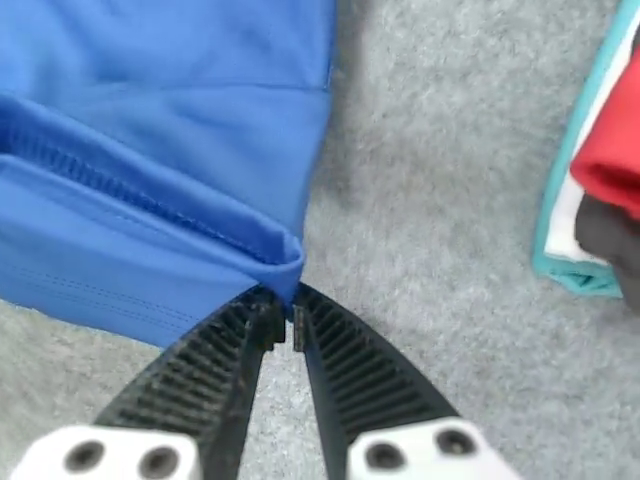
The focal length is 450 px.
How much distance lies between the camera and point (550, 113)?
0.162 meters

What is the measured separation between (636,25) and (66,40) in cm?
18.3

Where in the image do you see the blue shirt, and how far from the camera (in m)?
[150,150], 0.160 m

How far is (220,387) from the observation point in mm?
91

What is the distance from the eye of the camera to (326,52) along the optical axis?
0.155 meters

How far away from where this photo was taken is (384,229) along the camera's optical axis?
17.8 centimetres

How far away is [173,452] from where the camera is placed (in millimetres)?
73

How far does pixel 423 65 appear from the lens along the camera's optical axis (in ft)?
0.524

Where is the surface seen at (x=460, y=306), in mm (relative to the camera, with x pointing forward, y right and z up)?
(186, 59, -29)

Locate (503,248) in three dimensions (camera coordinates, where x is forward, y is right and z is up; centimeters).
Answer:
(17.7, 7.3, -0.5)

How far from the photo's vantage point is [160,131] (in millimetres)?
159

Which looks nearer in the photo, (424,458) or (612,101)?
(424,458)

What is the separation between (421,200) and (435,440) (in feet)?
0.362

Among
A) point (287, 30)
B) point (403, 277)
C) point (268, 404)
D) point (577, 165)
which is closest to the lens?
point (577, 165)

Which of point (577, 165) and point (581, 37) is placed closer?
point (577, 165)

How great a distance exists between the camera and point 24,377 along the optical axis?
20.9 centimetres

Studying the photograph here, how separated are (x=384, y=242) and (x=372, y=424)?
0.103 m
